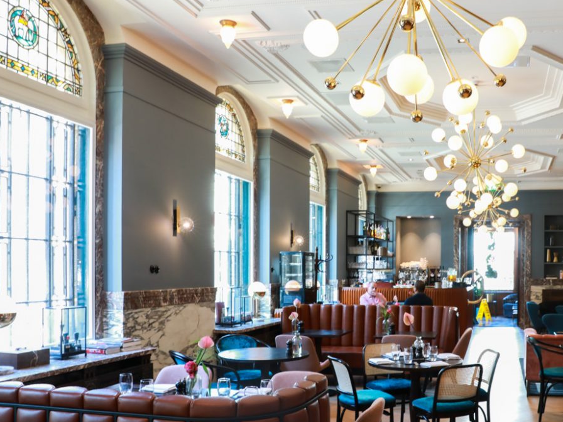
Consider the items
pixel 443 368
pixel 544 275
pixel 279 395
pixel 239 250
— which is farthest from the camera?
pixel 544 275

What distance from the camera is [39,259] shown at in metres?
6.30

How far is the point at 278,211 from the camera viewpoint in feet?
38.4

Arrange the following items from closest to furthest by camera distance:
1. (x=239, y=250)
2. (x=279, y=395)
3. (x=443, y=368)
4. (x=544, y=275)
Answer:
1. (x=279, y=395)
2. (x=443, y=368)
3. (x=239, y=250)
4. (x=544, y=275)

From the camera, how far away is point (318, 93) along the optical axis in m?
9.46

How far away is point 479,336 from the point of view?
15.4m

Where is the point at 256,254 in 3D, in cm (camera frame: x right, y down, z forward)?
(-41, 73, 1110)

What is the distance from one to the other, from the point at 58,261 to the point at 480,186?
6497 mm

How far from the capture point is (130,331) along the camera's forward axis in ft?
22.9

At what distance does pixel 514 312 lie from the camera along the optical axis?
19.0m

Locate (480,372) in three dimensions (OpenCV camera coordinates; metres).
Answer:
(1.80, 1.46, 5.90)

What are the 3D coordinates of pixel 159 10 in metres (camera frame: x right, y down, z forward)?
(-1.15, -1.91, 6.45)

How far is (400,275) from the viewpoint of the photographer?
61.8ft

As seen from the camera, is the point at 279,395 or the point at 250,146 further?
the point at 250,146

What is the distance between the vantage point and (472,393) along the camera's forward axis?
5759 millimetres

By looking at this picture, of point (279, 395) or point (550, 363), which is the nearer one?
point (279, 395)

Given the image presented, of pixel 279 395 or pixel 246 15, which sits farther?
pixel 246 15

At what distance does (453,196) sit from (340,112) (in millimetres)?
2373

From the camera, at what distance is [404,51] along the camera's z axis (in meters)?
7.40

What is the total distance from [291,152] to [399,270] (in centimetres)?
878

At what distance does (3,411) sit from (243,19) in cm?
436

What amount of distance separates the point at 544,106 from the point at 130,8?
6.55 metres

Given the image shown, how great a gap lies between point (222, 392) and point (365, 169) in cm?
1329
